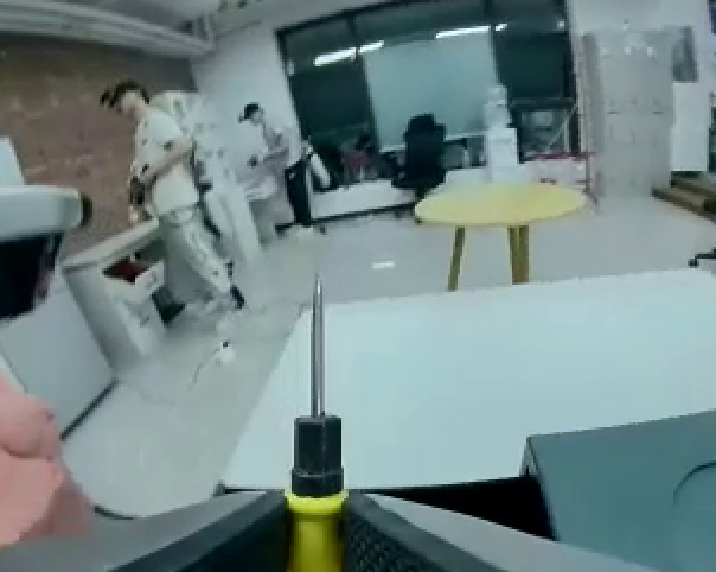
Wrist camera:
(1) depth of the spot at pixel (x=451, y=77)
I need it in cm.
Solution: Around 417.2 centimeters.
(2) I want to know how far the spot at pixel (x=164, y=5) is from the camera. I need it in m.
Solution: The camera is 2.995 meters from the spot at pixel (x=164, y=5).
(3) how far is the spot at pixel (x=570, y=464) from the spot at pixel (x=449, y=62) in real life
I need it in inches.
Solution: 195.8 inches
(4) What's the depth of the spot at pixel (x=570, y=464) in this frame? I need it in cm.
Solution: 15.6 centimeters, roughly.
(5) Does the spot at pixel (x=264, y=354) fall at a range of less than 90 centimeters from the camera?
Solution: No
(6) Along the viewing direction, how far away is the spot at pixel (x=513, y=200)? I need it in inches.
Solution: Depth: 49.0 inches.
